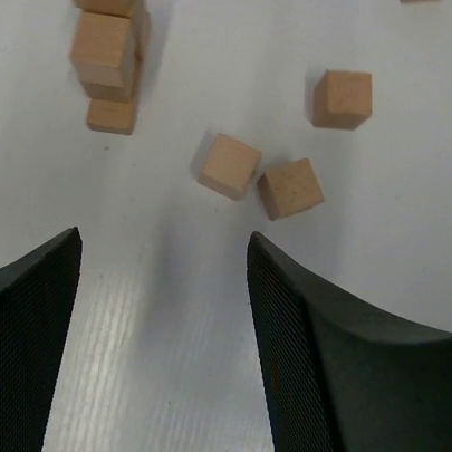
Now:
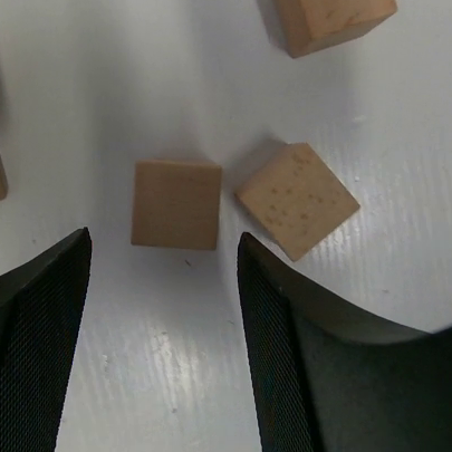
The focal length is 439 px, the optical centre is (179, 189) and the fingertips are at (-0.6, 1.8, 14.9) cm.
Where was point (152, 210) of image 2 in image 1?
[217, 158]
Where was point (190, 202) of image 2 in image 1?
[238, 162]
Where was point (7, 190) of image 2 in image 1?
[132, 131]
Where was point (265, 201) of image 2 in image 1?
[277, 177]
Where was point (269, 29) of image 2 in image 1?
[306, 109]
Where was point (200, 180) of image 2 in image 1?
[248, 153]
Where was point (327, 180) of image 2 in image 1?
[312, 180]
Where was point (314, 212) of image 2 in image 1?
[300, 193]
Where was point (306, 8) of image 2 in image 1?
[329, 96]
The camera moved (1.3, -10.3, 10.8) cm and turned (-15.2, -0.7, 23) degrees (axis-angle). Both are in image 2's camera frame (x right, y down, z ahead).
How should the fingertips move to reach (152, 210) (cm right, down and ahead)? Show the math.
In image 1: (217, 158)
Lens distortion: small
Without the rotation = (217, 158) rotated by (15.2, 0.7, -23) degrees = (185, 24)
Parallax in y = 24 − 210 = -186 px
Pixels from centre = 24 − 189 = -165 px
Depth = (focal length × move down − pixels from centre × move ahead) ÷ parallax = (439 × (-10.3) − (-165) × 10.8) ÷ (-186) = (-4521.7 − (-1782)) ÷ (-186) = -2739.7 ÷ (-186) = 14.7 cm
Right of the camera = (x − centre x) × depth ÷ focal length = (152 − 179) × 14.7 ÷ 439 = -0.9 cm
Down from the camera = (y − centre y) × depth ÷ focal length = (210 − 189) × 14.7 ÷ 439 = 0.7 cm
Offset = (right, down, depth) − fingertips = (-0.9, 0.7, 14.7) − (-0.6, 1.8, 14.9) = (-0.3, -1.1, -0.2) cm
Would closing now pinch that exact spot? maybe
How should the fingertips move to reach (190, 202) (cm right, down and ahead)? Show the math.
In image 1: (238, 162)
Lens distortion: small
Without the rotation = (238, 162) rotated by (15.2, 0.7, -23) degrees = (207, 19)
Parallax in y = 19 − 202 = -183 px
Pixels from centre = 19 − 189 = -170 px
Depth = (focal length × move down − pixels from centre × move ahead) ÷ parallax = (439 × (-10.3) − (-170) × 10.8) ÷ (-183) = (-4521.7 − (-1836)) ÷ (-183) = -2685.7 ÷ (-183) = 14.7 cm
Right of the camera = (x − centre x) × depth ÷ focal length = (190 − 179) × 14.7 ÷ 439 = 0.4 cm
Down from the camera = (y − centre y) × depth ÷ focal length = (202 − 189) × 14.7 ÷ 439 = 0.4 cm
Offset = (right, down, depth) − fingertips = (0.4, 0.4, 14.7) − (-0.6, 1.8, 14.9) = (1.0, -1.4, -0.2) cm
Would closing now pinch that exact spot? maybe
